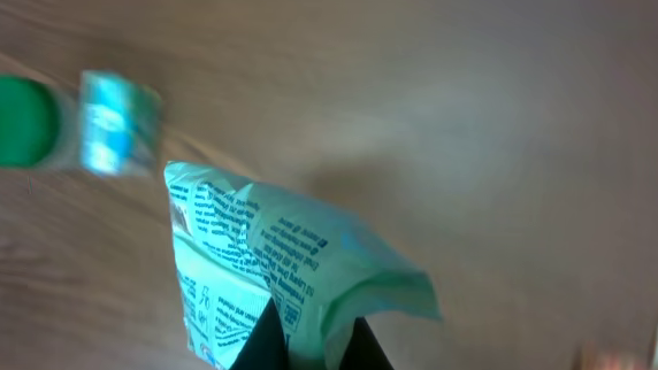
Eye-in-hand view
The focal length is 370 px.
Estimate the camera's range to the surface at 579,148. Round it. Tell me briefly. 11 in, roughly.
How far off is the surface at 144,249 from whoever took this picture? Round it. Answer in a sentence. That's 13 in.
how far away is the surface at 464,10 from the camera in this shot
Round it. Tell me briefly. 12 in, roughly.
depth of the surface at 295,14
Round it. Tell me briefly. 12 in, roughly.
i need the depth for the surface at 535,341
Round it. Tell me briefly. Approximately 11 in.
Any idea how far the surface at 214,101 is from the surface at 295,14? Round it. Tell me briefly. 4 in or so.
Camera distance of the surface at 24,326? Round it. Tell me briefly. Roughly 14 in.
